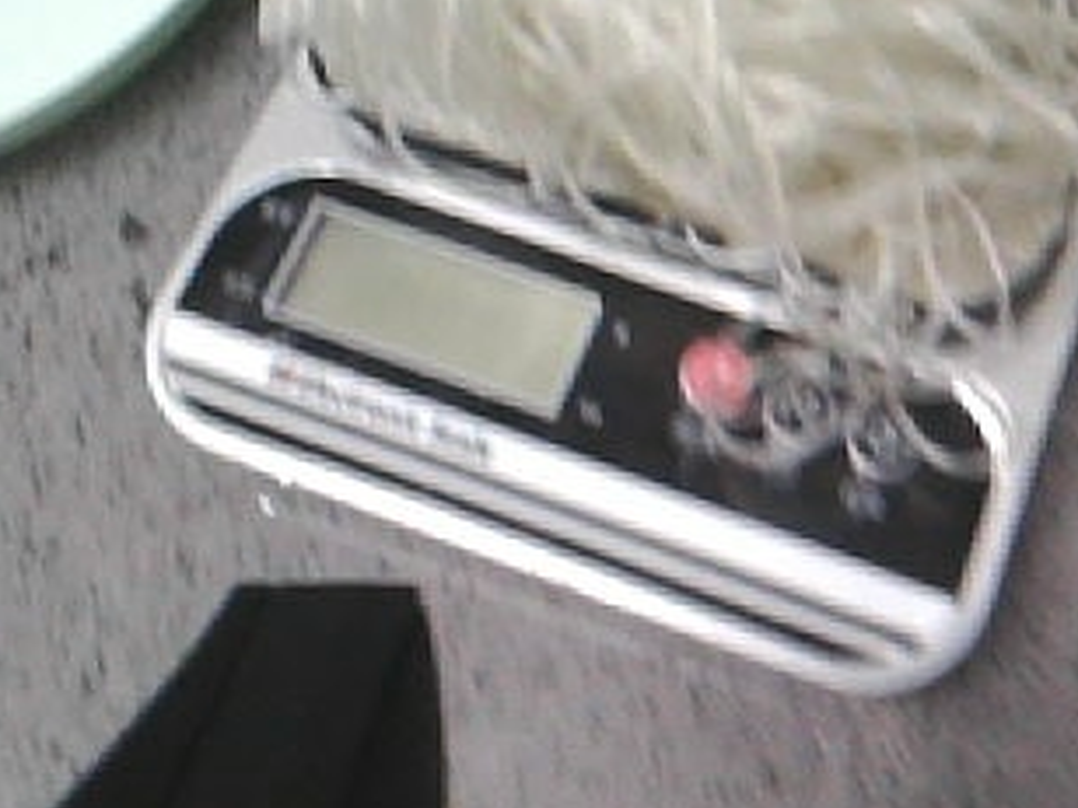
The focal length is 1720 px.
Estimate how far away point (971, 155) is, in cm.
26.9
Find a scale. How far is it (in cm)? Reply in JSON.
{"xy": [582, 407], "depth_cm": 28.5}
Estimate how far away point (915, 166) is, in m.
0.257
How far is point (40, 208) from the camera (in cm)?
32.7
